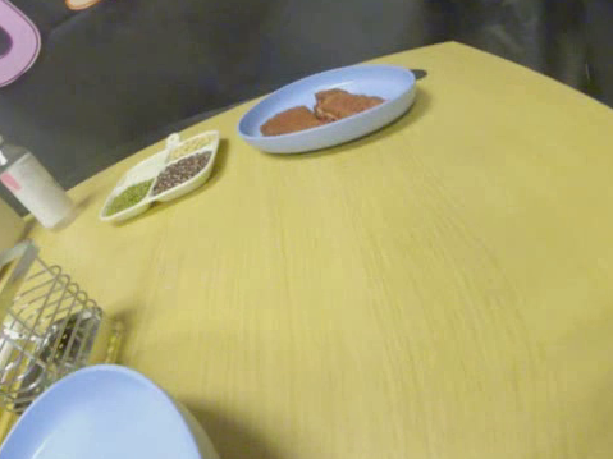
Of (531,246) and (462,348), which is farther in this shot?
(531,246)

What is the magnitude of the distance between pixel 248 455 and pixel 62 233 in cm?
51.7

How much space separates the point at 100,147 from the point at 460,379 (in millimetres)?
955

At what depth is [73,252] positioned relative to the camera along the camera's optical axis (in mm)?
464

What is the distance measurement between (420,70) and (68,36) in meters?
0.698

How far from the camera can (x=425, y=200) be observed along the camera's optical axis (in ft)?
0.949

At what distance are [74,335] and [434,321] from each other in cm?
24.7

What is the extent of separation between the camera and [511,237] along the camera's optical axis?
23.3 centimetres

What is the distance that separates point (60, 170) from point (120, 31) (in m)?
0.440

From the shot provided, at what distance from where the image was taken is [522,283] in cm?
20.3

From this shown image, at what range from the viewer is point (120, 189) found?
0.526 m

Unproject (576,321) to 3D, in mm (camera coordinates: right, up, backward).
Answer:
(136, -41, -172)

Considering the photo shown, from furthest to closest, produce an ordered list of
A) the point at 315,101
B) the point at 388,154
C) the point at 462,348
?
the point at 315,101 → the point at 388,154 → the point at 462,348

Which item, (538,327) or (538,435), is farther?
(538,327)

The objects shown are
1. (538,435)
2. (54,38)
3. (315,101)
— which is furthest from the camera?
(54,38)

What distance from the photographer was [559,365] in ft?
0.517

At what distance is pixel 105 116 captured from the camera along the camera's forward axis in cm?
84.6

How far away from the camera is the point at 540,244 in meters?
0.221

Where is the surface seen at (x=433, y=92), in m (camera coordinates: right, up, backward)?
(0.148, 0.183, -0.442)

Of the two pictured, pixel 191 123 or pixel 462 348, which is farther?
pixel 191 123

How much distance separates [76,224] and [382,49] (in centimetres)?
64.3

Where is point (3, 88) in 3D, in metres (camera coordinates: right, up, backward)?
(-0.671, 0.437, -0.755)

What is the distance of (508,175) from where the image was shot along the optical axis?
0.924 feet
